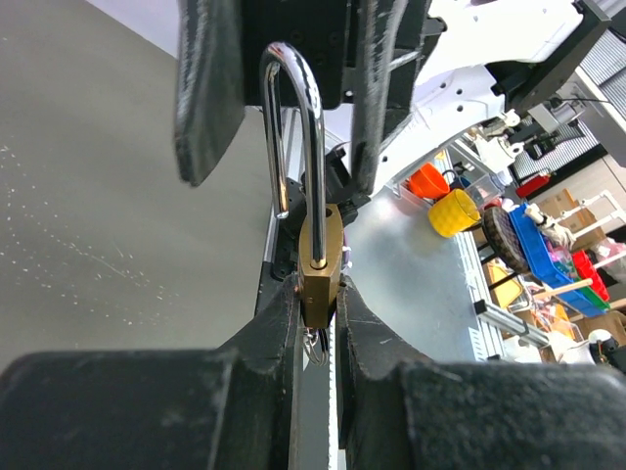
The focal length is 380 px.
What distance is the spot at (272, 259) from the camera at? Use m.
0.541

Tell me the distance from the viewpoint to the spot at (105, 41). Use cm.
55.9

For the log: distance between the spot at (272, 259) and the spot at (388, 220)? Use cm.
33.7

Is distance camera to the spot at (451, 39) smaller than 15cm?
no

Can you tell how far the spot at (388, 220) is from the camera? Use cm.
79.5

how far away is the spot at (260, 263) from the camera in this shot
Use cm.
52.9

